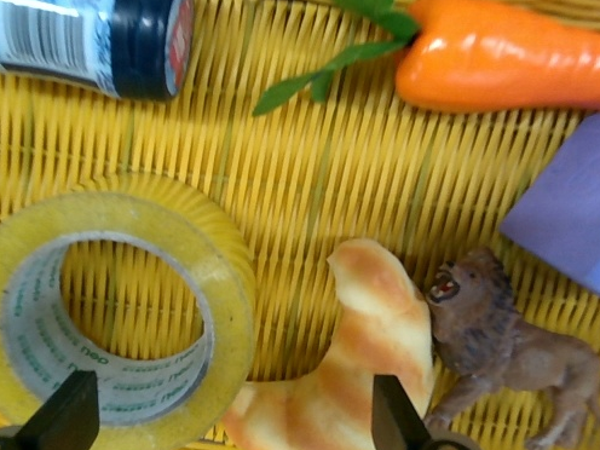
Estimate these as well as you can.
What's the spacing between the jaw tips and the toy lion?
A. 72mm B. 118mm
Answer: B.
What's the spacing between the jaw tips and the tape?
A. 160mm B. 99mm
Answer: B.
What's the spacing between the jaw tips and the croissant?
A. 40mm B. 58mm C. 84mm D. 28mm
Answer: B.
